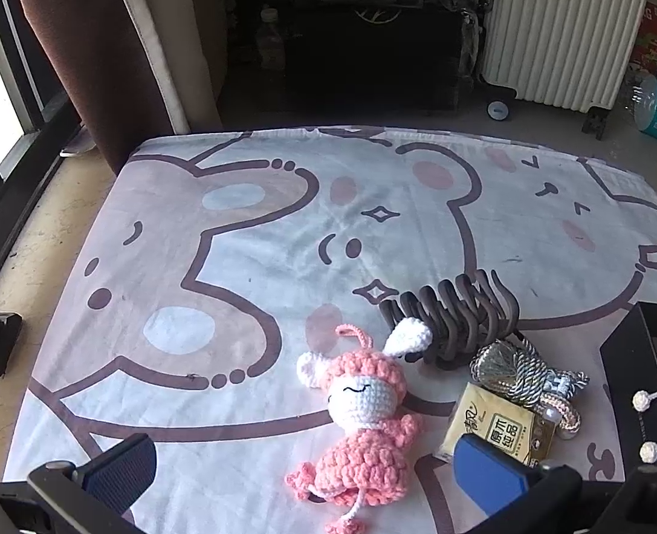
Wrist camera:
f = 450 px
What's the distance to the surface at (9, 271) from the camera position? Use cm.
48.2

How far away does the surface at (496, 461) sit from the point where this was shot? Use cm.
10.5

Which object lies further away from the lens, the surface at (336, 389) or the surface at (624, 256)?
surface at (624, 256)

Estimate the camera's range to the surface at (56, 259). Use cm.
49.4

